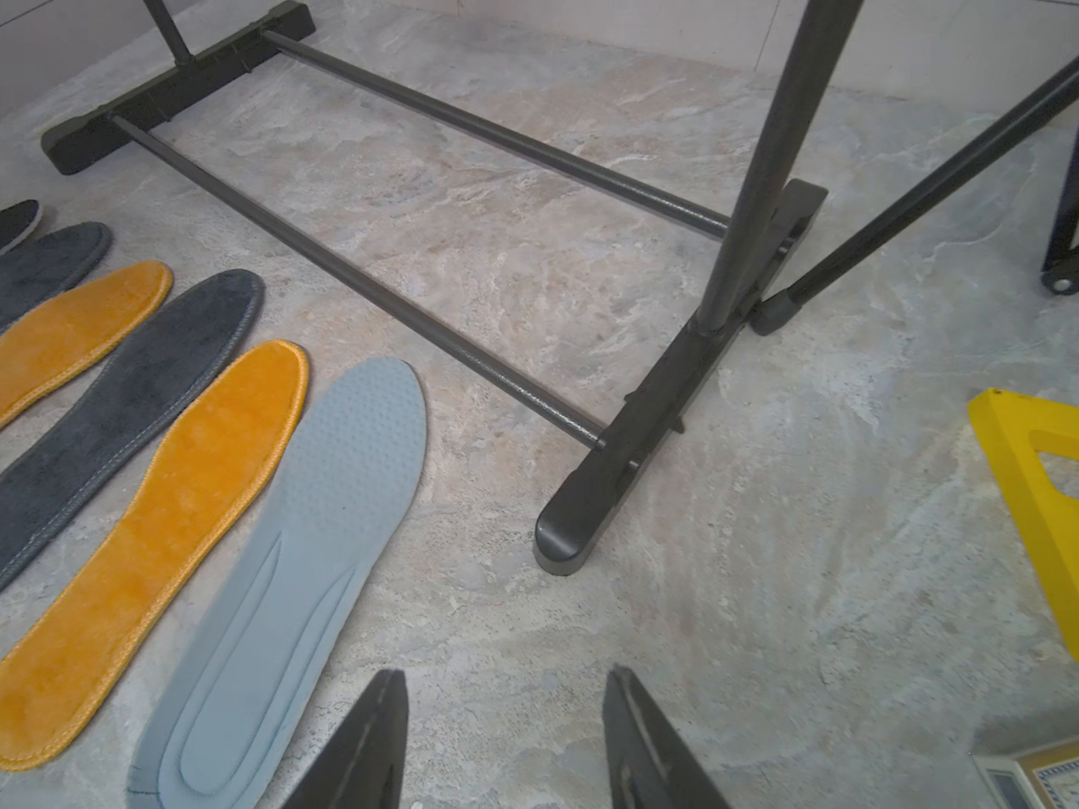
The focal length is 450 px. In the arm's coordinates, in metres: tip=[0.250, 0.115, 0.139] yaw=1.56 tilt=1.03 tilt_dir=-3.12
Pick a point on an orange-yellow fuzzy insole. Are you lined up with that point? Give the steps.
Orange-yellow fuzzy insole: pixel (216, 459)
Where the gripper would land if lowered vertically: (518, 714)
Offset right in the image ~ -0.181 m
Offset up in the image ~ 0.123 m
Image right, in the arm's axes = (cos(yaw), sin(yaw)) = (cos(1.56), sin(1.56)) = (0.011, 1.000)
Image up, in the arm's axes = (-sin(yaw), cos(yaw)) = (-1.000, 0.011)
Move = offset right * image right + offset up * image up = -0.181 * (0.011, 1.000) + 0.123 * (-1.000, 0.011) = (-0.125, -0.180) m
New position = tip + move = (0.250, 0.115) + (-0.125, -0.180) = (0.125, -0.065) m
Length of the move = sqrt((-0.125)**2 + (-0.180)**2) = 0.219 m
Lined up (within 0.02 m)? 0.219 >= 0.02, so no
